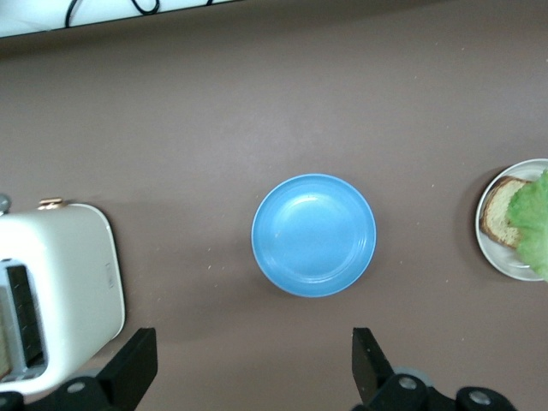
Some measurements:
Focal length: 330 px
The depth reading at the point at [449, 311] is 22 inches.
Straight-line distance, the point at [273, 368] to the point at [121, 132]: 19 inches.
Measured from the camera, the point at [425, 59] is 21 inches away.
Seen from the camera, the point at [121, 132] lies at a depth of 21 inches.
